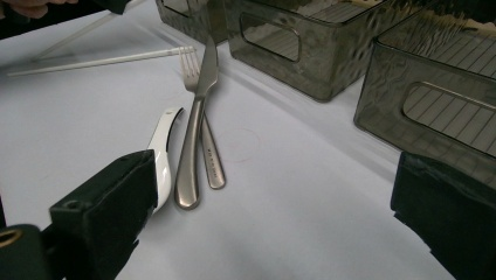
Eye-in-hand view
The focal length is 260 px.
Query: what depth is the fork at 189,61 at
Result: Looks like 32.5 cm.
Query: Give me the range from the camera to the spot at 478,40.
Result: It's about 30.6 cm away.
Query: Can you tell if the spot at 464,81 is closer to the camera than the knife at 192,146? Return a boolean.
Result: True
Query: Which of the spot at 92,101 or the spot at 169,146 is the shorter distance from the camera?
Result: The spot at 169,146 is the nearer one.
Query: Distance of the white spoon at 164,137 from the lens?
Result: Its depth is about 21.4 cm.
